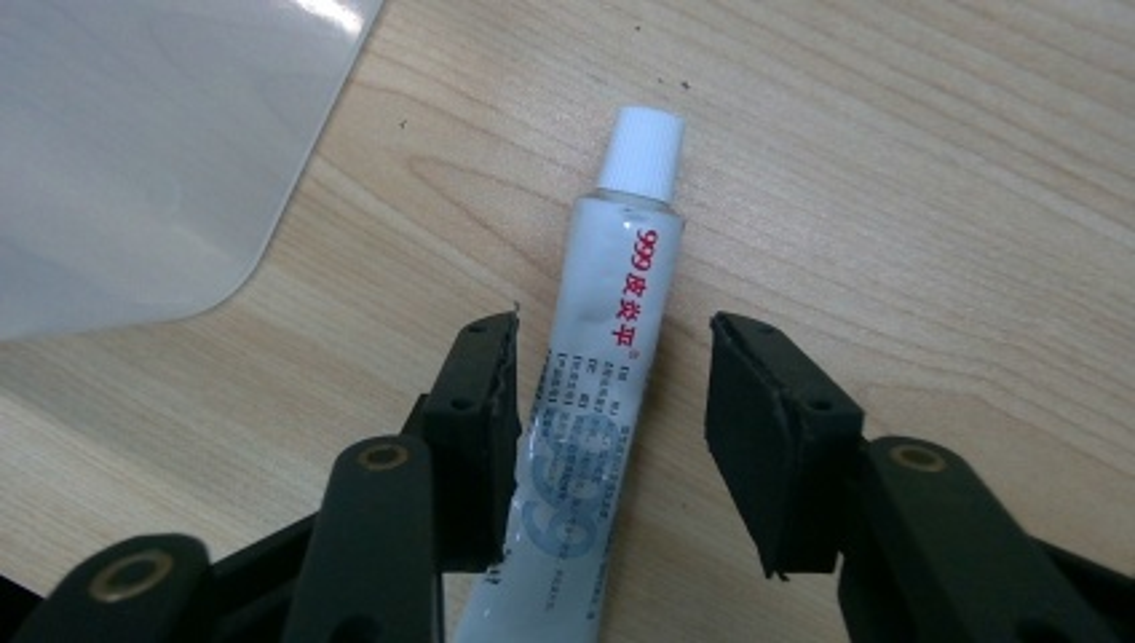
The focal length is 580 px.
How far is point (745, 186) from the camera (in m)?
0.125
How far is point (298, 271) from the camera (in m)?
0.132
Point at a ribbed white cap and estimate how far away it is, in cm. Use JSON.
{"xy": [641, 167], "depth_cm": 11.2}
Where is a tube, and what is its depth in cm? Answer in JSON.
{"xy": [536, 596], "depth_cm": 11.9}
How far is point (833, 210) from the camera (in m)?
0.124
